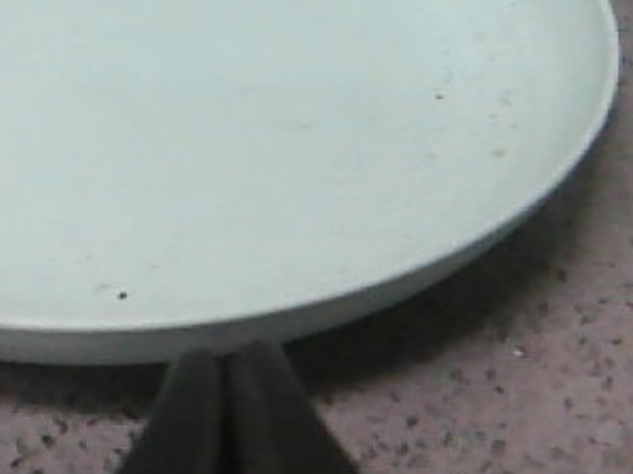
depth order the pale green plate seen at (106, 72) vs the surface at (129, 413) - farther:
the pale green plate seen at (106, 72)
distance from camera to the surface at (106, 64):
9.0 inches
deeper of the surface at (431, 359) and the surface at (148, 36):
the surface at (148, 36)
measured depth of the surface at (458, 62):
9.5 inches
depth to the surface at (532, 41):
9.4 inches
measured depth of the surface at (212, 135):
8.4 inches
